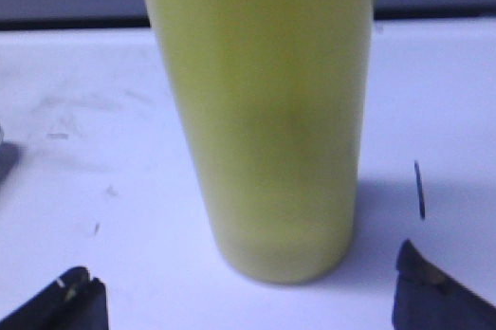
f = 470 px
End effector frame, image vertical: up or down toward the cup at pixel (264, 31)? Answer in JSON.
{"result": "up"}

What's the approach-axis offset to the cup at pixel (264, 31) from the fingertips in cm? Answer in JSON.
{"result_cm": 2.0}

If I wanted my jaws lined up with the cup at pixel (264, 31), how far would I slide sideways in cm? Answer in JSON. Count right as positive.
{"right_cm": 0.3}

